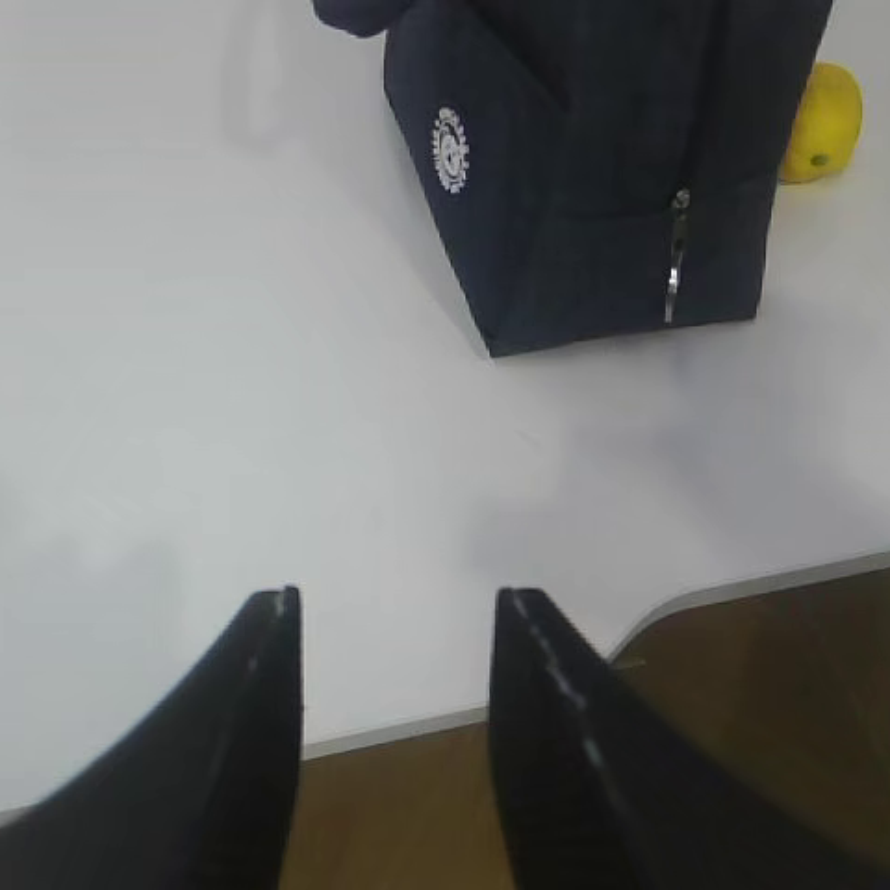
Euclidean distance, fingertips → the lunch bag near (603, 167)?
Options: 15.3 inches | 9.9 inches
9.9 inches
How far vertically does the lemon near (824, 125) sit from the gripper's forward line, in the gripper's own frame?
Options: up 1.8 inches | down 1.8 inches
up 1.8 inches
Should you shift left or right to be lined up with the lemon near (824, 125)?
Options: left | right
right
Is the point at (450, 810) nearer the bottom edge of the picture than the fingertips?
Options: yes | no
yes
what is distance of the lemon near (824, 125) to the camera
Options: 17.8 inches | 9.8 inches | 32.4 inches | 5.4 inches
17.8 inches
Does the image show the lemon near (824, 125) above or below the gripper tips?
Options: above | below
above
